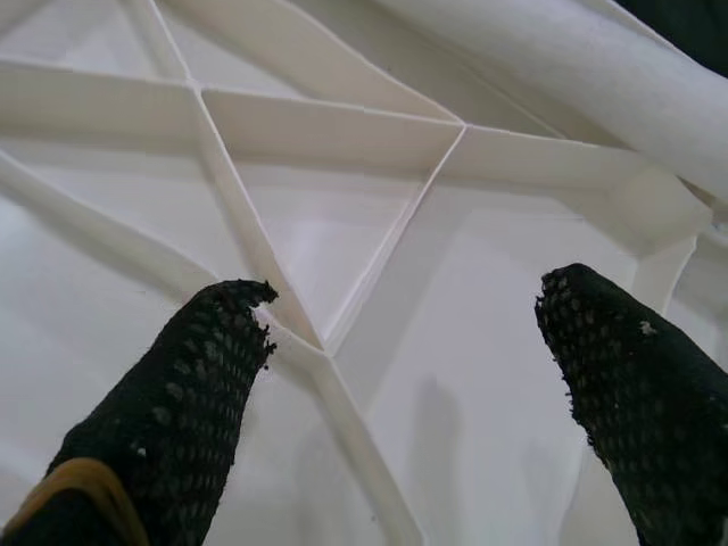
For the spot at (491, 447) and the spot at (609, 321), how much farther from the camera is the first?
~92 millimeters
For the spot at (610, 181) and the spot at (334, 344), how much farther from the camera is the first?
~74 millimeters
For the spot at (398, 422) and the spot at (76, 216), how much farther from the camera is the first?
~22 millimeters
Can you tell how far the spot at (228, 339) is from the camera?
~79 millimeters
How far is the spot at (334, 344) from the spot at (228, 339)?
~85 millimeters
